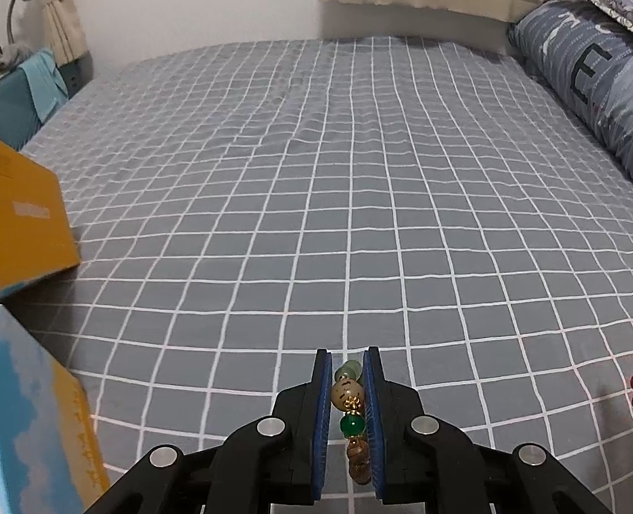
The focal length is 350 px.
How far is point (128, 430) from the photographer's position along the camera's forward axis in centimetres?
20.8

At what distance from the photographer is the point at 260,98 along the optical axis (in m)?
0.69

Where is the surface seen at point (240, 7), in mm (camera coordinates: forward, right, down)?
(834, -247, -756)

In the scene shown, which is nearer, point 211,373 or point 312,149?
point 211,373

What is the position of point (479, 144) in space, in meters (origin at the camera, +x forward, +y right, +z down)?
(0.526, 0.274, -0.198)

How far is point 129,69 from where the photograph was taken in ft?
2.92

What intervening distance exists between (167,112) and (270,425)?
2.576ft

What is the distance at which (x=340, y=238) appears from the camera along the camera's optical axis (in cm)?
35.4

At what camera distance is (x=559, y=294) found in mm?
277

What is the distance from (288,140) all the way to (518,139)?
42.1 cm

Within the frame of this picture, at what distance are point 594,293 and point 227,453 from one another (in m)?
0.37

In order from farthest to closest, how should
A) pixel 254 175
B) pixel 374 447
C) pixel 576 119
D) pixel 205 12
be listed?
pixel 205 12
pixel 576 119
pixel 254 175
pixel 374 447

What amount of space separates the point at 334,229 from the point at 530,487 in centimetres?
32.9

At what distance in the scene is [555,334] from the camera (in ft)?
0.81

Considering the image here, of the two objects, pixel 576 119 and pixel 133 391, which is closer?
pixel 133 391

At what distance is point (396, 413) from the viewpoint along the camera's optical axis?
0.08 metres

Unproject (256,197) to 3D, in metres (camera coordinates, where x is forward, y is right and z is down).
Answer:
(0.420, -0.074, -0.073)

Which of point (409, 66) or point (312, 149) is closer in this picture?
point (312, 149)

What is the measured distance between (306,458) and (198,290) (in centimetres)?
26.7

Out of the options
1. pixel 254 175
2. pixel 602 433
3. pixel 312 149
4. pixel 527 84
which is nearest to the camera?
pixel 602 433

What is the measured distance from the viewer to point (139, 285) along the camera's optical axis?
317 millimetres

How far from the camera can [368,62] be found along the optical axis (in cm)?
78.0

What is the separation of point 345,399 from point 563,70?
2.981ft
